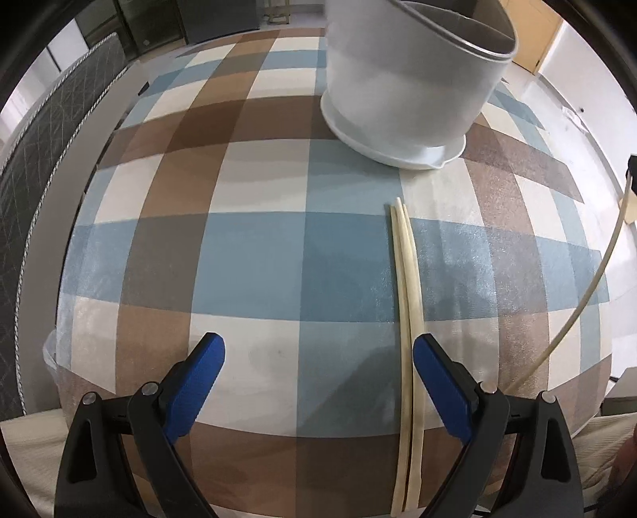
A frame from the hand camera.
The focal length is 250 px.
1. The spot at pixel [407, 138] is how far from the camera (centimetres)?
Measured from the camera, the spot at pixel [407, 138] is 12.1cm away.
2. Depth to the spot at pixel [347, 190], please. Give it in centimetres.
From where the picture was taken, the spot at pixel [347, 190] is about 14.8cm away.
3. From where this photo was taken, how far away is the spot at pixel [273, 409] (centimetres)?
The estimated depth of the spot at pixel [273, 409] from the camera is 11.2cm.
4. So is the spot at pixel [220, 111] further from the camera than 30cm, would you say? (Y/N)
N.
